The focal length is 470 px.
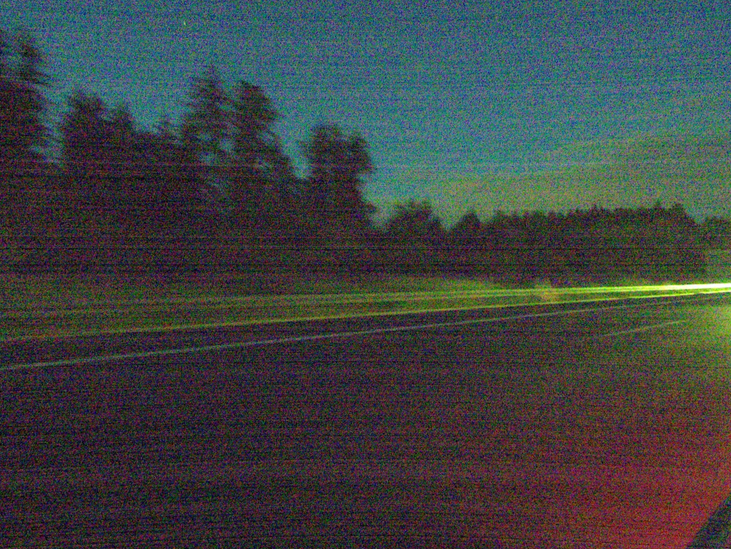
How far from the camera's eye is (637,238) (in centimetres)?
7493

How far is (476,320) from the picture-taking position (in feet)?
46.9

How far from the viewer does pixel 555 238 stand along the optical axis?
7880 cm

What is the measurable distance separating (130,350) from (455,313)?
438 inches

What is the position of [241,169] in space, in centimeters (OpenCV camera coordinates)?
(-1595, -1298, 6005)

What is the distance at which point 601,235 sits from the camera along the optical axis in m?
72.3

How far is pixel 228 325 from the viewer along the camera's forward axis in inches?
481

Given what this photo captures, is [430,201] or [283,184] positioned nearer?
[430,201]

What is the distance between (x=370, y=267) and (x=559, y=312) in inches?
467

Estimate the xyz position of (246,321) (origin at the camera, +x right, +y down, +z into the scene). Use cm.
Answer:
(-335, 127, 1327)

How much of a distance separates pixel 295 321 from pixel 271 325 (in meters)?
1.08

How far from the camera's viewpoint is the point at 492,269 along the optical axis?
3210 centimetres

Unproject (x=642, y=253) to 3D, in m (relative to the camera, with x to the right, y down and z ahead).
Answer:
(42.41, -3.11, 72.38)

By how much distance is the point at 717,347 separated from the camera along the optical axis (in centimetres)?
961

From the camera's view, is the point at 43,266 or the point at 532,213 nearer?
the point at 43,266

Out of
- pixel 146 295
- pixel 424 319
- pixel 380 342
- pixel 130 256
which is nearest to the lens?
pixel 380 342

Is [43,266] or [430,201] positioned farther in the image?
[430,201]

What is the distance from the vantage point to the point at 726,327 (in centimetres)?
1296

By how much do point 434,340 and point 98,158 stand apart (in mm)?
74398

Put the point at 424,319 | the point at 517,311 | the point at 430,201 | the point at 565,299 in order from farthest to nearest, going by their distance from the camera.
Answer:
1. the point at 430,201
2. the point at 565,299
3. the point at 517,311
4. the point at 424,319

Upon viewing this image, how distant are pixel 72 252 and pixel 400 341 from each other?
49.4 ft

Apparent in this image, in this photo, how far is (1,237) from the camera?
56.0 ft

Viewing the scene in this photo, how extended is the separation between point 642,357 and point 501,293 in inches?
527
